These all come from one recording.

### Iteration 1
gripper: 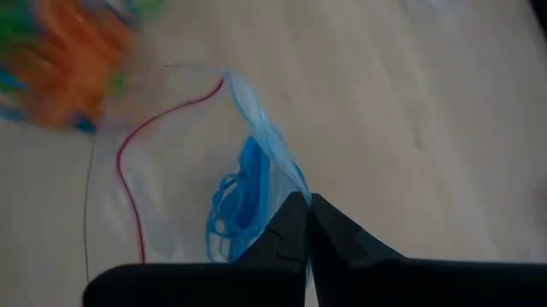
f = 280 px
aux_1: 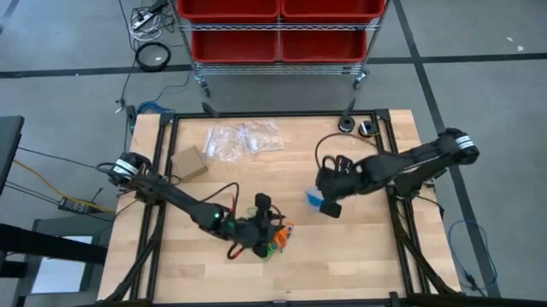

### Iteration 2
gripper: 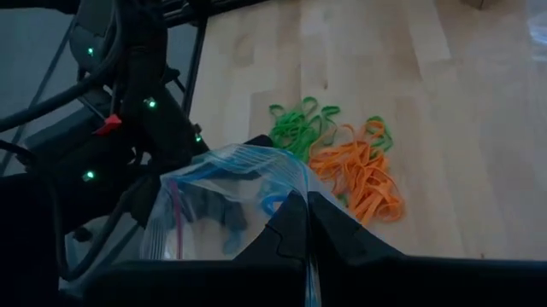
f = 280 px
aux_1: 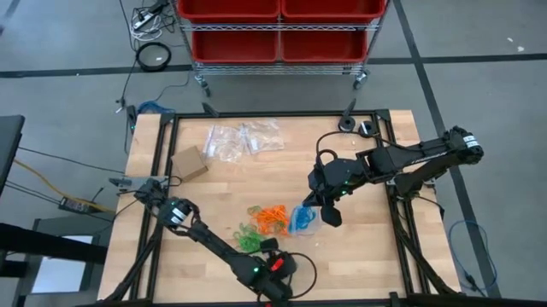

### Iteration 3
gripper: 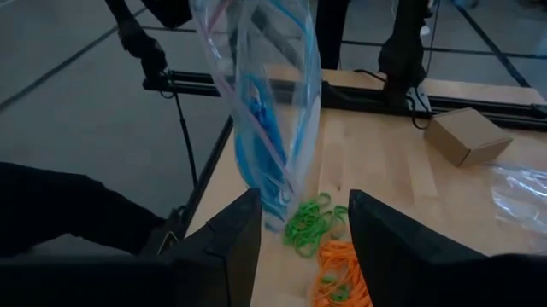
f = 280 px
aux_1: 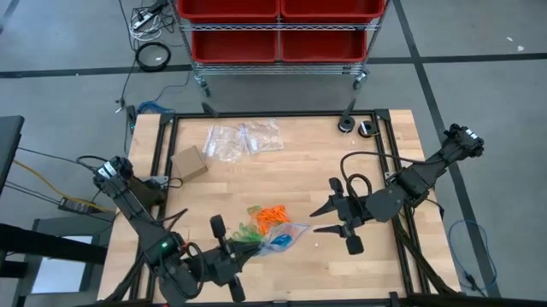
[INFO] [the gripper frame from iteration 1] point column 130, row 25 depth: 26.1 cm.
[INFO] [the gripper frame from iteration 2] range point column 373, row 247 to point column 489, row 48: 44.0 cm.
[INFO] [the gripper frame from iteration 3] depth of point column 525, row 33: 268.8 cm.
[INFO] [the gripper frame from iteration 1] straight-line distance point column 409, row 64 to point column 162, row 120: 26.1 cm.
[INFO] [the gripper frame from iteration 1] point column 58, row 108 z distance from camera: 22.2 cm.
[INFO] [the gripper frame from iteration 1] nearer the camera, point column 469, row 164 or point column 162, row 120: Point column 162, row 120.
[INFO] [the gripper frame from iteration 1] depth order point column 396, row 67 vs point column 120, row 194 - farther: Point column 396, row 67.
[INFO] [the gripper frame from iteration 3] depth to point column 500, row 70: 222.4 cm.
